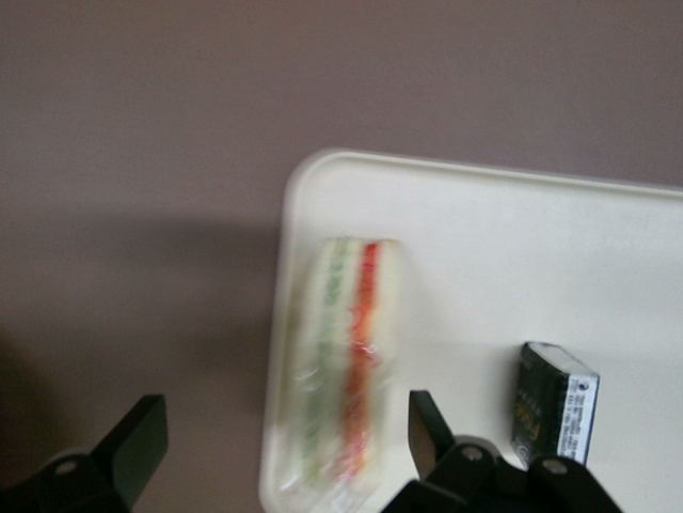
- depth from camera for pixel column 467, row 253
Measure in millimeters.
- approximately 269 mm
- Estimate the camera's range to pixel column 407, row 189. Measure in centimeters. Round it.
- approximately 27 cm
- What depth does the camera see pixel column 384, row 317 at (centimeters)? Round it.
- approximately 23 cm
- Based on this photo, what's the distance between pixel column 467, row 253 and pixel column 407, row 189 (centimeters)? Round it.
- approximately 6 cm
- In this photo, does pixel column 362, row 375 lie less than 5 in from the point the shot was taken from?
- no
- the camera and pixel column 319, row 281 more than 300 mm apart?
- no
